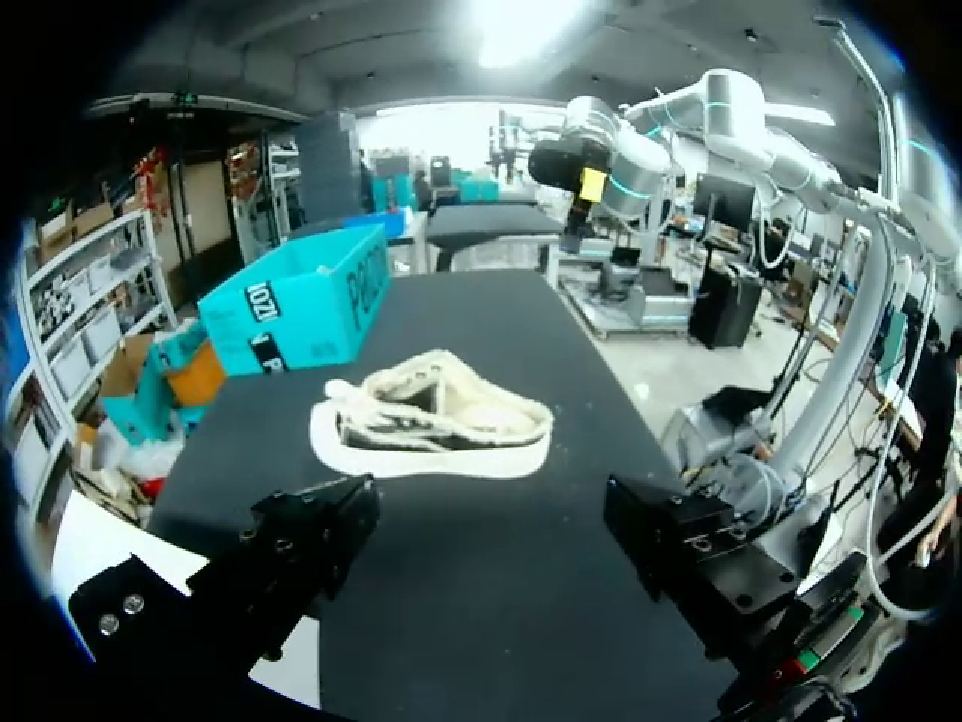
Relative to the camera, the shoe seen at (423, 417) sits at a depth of 0.262 m.
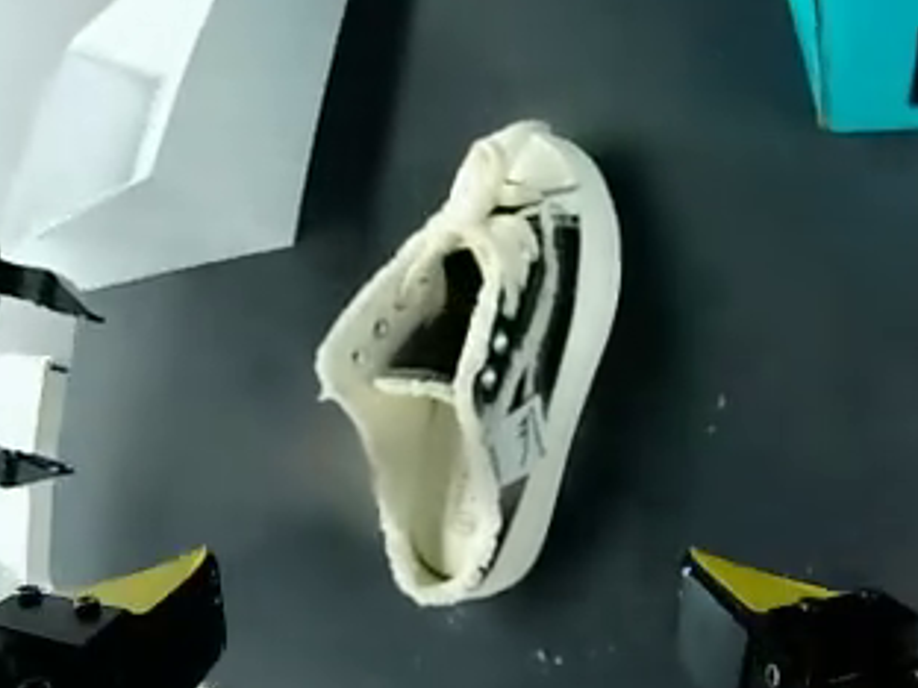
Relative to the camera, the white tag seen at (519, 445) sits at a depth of 0.287 m.
